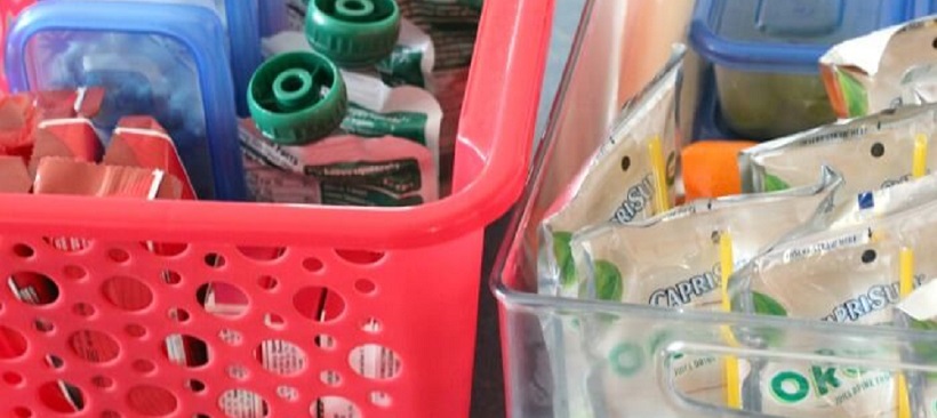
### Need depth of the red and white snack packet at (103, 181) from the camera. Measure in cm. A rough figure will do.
83 centimetres

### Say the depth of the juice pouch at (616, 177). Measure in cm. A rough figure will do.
84 centimetres

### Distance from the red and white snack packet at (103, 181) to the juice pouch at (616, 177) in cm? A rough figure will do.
22 centimetres

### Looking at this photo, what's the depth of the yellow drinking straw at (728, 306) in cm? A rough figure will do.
80 centimetres

